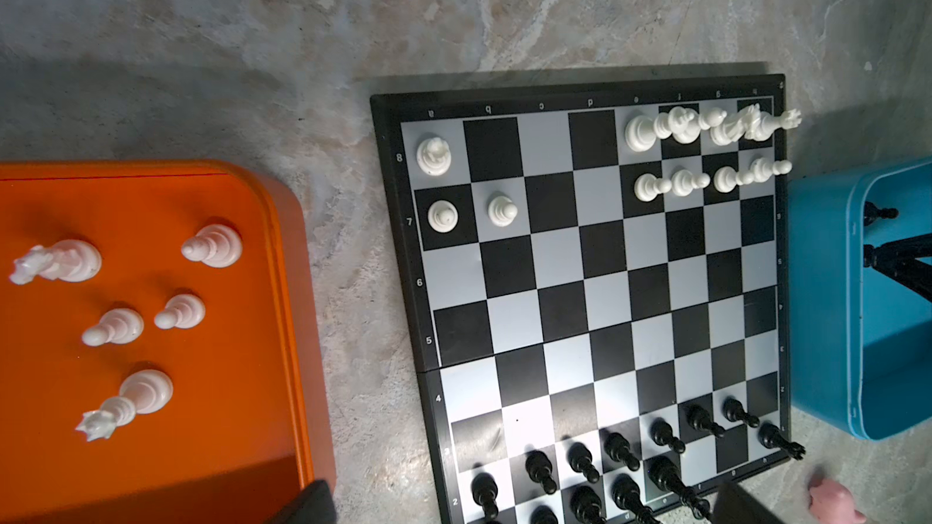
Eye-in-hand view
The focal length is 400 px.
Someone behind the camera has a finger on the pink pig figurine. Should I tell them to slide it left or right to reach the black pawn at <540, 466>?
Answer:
Left.
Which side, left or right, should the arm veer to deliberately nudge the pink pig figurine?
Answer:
Right.
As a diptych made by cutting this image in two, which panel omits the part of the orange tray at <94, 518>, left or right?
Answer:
Right.
